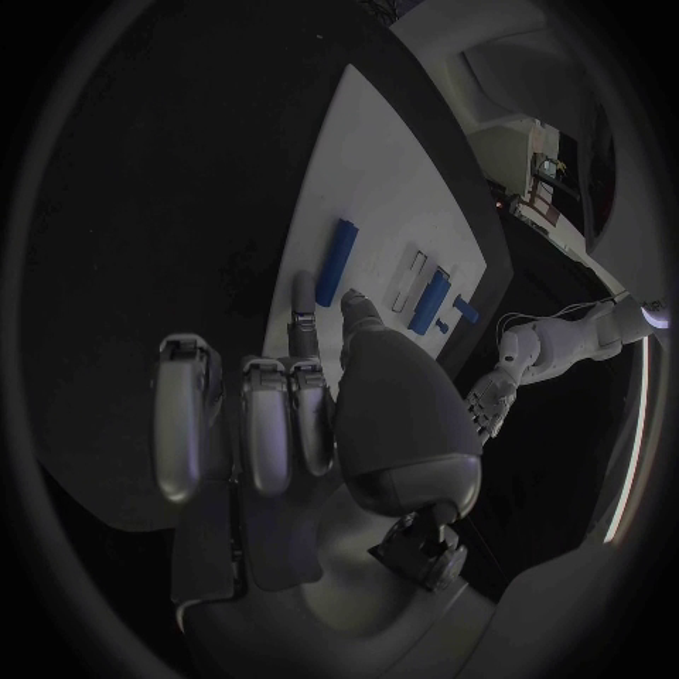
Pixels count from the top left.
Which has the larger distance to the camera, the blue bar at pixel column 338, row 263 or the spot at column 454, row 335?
The spot at column 454, row 335.
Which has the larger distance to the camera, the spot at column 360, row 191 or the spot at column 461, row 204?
The spot at column 461, row 204.
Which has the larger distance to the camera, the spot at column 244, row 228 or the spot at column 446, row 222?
The spot at column 446, row 222.
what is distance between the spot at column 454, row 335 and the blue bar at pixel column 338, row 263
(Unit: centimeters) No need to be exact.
Approx. 39 centimeters.
